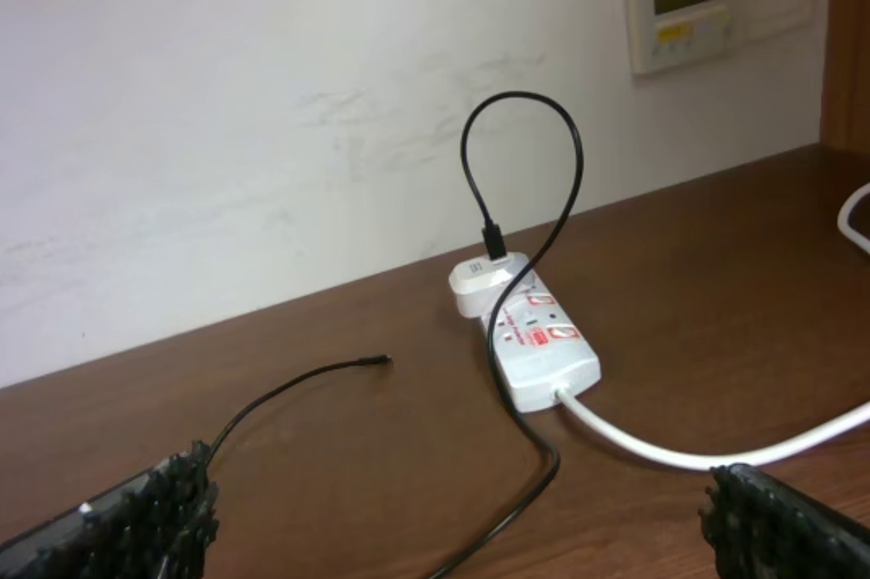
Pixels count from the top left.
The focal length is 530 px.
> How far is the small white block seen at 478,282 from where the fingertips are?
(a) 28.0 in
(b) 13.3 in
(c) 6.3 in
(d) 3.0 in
b
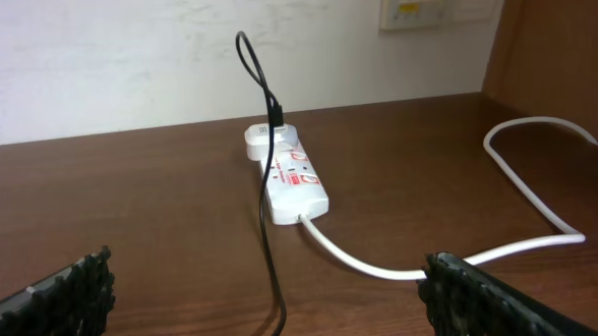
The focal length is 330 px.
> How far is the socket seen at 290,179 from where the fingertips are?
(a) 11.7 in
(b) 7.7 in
a
